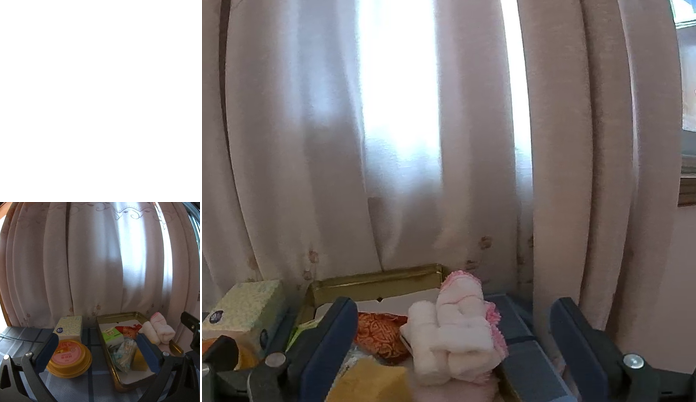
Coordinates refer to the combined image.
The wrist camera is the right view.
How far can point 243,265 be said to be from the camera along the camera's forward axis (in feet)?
1.139

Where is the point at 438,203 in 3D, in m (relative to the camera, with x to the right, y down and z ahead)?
(-0.014, 0.002, 0.369)

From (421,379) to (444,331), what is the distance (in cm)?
4.8

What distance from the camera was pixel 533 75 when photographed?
0.819ft

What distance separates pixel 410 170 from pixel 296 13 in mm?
252

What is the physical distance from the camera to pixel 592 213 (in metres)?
0.251

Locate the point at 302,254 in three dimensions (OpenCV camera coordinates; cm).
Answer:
(-20.6, 7.2, 36.2)

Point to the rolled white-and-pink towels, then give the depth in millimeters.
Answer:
[454,341], 201 millimeters

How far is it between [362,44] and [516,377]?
16.50 inches

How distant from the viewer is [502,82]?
12.41 inches

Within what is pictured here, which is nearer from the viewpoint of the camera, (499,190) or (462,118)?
(462,118)

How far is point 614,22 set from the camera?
20.1cm

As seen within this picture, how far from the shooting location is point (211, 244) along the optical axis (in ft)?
1.052

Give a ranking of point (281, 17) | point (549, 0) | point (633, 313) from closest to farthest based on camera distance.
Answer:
point (549, 0) → point (281, 17) → point (633, 313)

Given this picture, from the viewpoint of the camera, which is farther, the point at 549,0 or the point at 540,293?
the point at 540,293

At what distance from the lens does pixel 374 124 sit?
1.100 feet

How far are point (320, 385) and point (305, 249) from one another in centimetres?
33.3

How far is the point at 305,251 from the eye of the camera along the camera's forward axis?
361 millimetres
